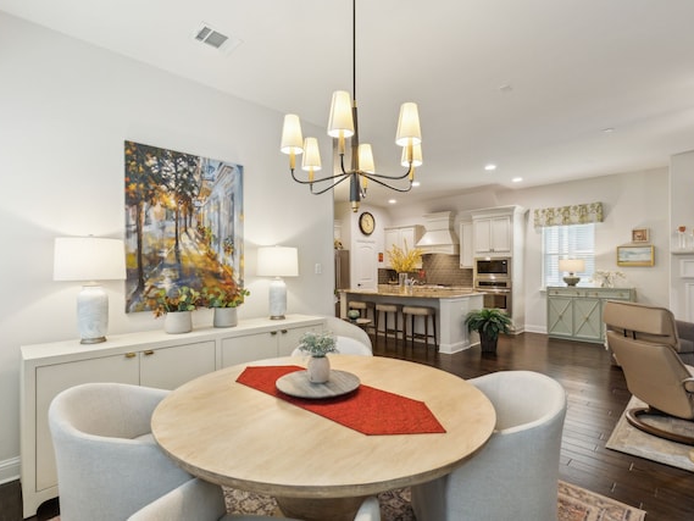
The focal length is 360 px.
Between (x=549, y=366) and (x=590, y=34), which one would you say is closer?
(x=590, y=34)

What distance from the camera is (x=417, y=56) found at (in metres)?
2.76

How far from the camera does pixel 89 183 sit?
2503mm

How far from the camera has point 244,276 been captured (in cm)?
335

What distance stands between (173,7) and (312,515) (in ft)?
9.57

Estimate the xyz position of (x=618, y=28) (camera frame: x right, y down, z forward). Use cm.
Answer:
(180, -154, 249)

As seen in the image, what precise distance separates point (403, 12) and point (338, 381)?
7.22 ft

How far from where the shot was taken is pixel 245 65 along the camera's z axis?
2838 millimetres

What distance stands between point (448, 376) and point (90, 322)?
7.06 ft

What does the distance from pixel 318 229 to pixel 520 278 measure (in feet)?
16.2

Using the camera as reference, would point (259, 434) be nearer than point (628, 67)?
Yes

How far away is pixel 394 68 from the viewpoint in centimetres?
291

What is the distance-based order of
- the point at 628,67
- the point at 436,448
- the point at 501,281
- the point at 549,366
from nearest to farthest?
the point at 436,448 → the point at 628,67 → the point at 549,366 → the point at 501,281

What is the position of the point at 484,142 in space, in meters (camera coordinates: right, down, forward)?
(1.76, -1.51, 4.72)

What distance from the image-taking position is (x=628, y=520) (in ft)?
6.20

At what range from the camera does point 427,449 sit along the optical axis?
1108 mm

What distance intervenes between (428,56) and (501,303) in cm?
547

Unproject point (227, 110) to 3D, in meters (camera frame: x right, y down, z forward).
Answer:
(-1.09, -1.37, 3.29)

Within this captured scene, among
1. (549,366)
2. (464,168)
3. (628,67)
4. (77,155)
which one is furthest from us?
(464,168)

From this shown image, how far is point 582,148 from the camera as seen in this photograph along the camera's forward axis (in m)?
4.99

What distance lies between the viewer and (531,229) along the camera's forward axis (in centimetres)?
732

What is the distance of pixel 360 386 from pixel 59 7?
2.87m

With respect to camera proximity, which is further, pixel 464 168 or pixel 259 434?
pixel 464 168
